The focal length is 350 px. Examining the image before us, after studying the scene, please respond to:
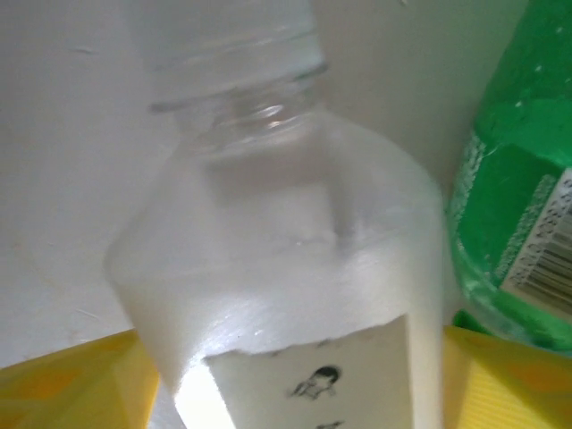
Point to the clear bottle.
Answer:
(286, 269)

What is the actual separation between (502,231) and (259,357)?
0.195 ft

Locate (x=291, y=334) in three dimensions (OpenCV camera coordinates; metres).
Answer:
(0.001, 0.026, 0.076)

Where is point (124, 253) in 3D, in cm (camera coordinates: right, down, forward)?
(-4.9, 1.2, 10.6)

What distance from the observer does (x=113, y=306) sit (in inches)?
4.49

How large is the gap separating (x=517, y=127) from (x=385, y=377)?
2.41 inches

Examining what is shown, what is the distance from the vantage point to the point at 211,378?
0.078 metres

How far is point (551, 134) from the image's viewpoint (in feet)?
0.213

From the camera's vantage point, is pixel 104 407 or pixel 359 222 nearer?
pixel 104 407

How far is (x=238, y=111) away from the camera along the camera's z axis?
9.2 centimetres

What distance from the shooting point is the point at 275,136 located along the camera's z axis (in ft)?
0.312

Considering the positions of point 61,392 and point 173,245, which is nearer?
point 61,392

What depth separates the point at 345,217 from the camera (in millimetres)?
100

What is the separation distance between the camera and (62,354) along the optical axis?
75 millimetres

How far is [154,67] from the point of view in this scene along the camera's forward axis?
0.086m

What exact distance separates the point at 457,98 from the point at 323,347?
0.078 metres

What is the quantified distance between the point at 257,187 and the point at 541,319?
0.075 meters
